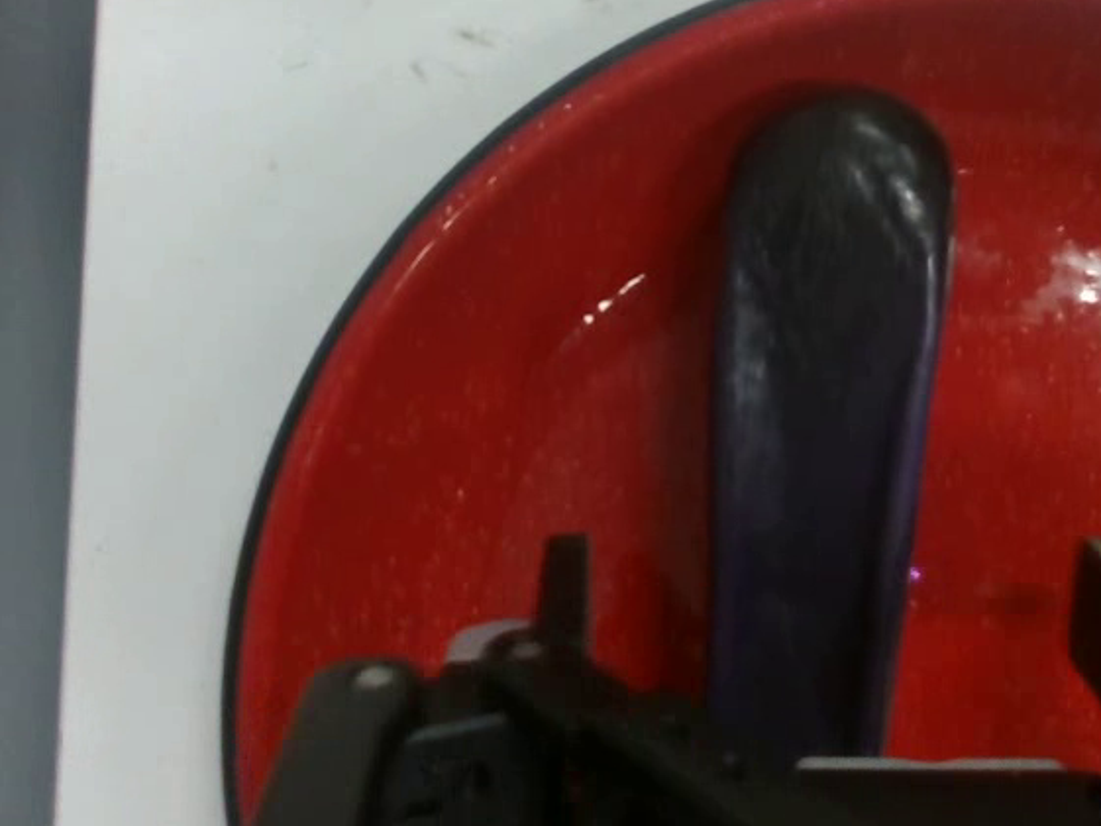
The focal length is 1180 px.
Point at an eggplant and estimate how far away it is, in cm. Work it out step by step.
Location: (825, 403)
Endpoints: (711, 419), (924, 436)
Size in the image = √((924 - 711)² + (436 - 419)²) = 214 px
Actual size ≈ 3.4 cm
Depth = focal length · actual size / size in the image = 1180 · 3.4 / 214 = 18.7 cm
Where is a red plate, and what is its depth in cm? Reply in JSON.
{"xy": [450, 481], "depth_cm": 22.9}
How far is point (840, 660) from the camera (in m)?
0.189
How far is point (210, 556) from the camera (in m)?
0.241
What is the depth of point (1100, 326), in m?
0.221
